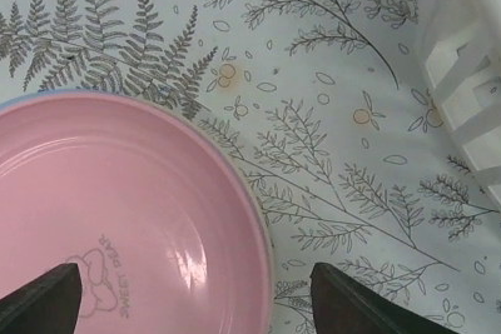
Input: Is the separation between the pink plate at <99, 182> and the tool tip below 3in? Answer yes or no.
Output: No.
